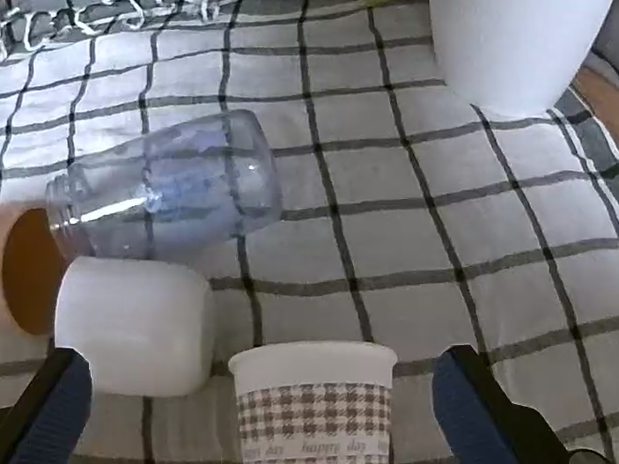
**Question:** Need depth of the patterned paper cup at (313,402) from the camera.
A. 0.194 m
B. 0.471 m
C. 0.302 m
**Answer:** A. 0.194 m

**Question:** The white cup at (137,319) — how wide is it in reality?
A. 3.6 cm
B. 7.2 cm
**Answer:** B. 7.2 cm

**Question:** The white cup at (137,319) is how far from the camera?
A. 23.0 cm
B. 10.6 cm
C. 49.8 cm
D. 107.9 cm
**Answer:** A. 23.0 cm

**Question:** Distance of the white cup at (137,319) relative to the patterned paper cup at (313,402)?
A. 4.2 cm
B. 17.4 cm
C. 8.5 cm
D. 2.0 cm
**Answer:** C. 8.5 cm

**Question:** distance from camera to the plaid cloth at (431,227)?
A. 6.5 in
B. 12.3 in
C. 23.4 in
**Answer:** B. 12.3 in

